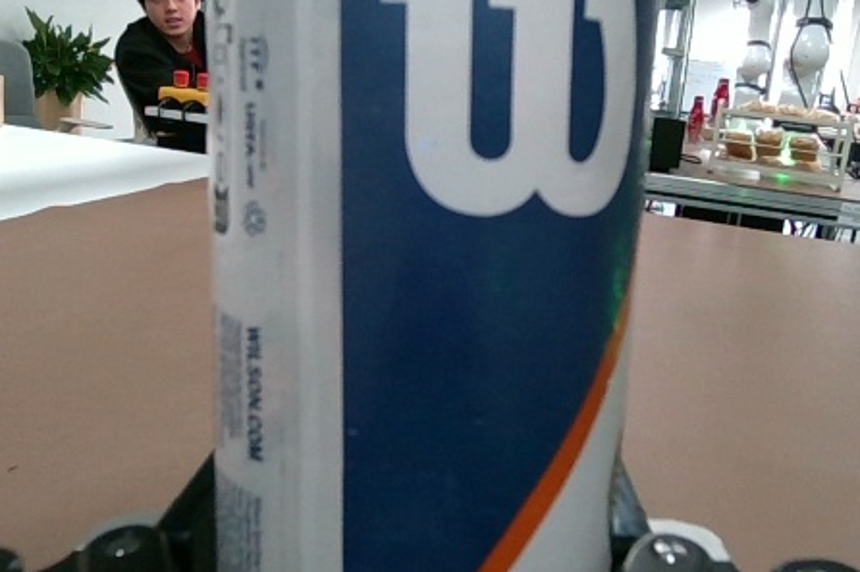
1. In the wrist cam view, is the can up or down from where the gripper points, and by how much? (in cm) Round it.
up by 7 cm
